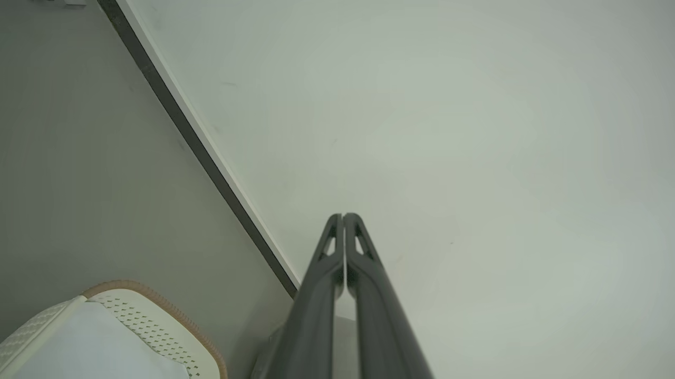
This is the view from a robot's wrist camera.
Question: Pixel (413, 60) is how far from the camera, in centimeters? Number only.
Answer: 53.1

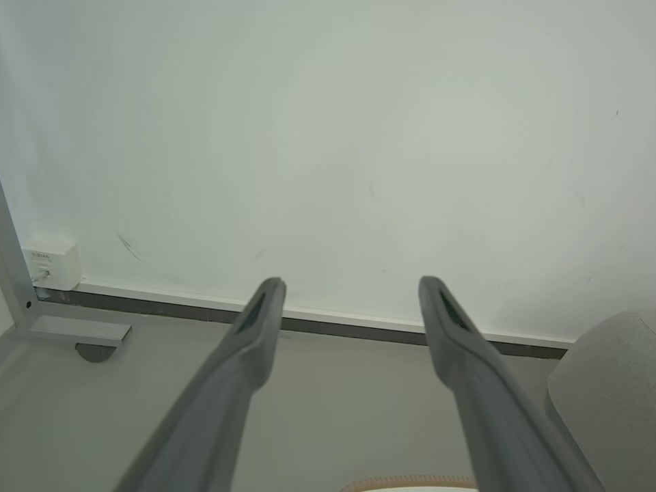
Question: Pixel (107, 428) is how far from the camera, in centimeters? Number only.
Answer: 54.1

